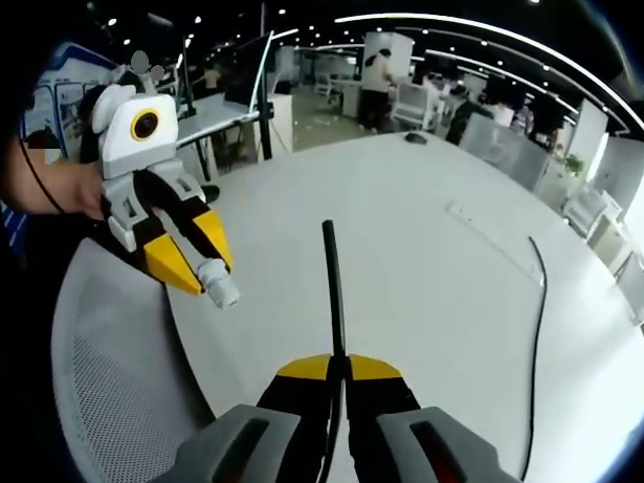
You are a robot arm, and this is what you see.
the depth at the spot at <195, 155>? Around 1.427 meters.
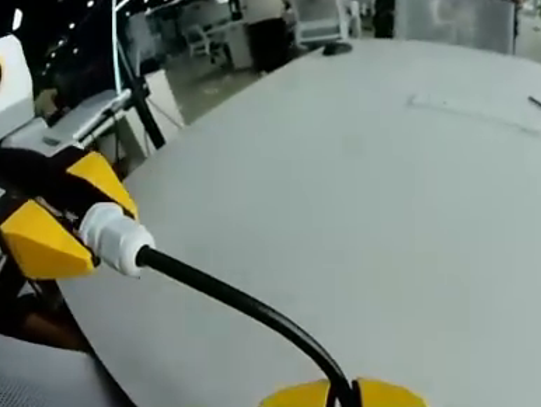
the depth at the spot at <199, 55>? Around 4.393 meters.
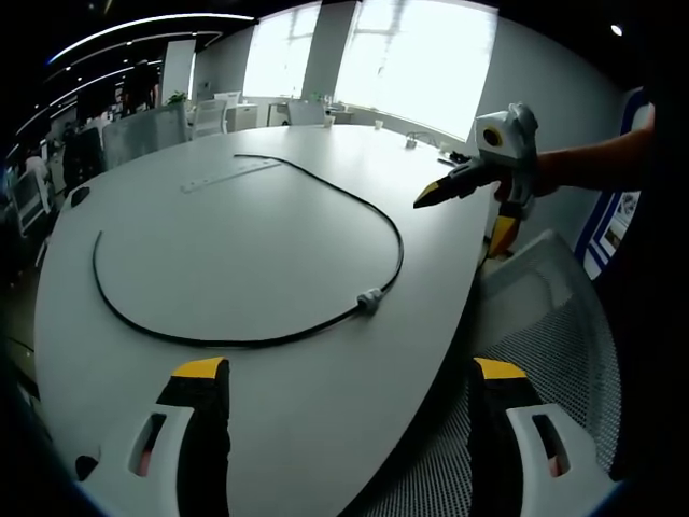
the depth at the spot at <439, 126>? Around 2.169 meters.
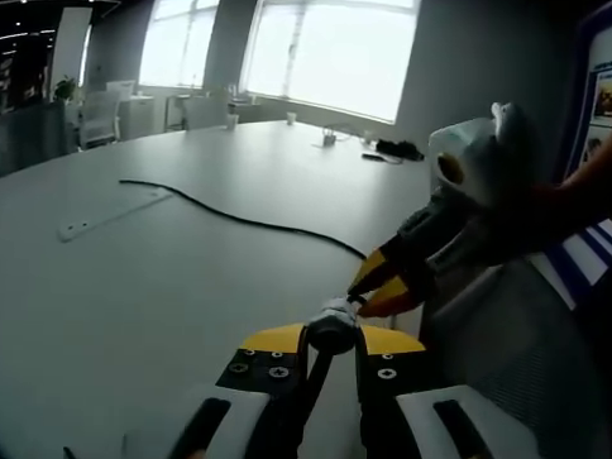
the depth at the spot at <243, 96>? Around 2.979 meters.
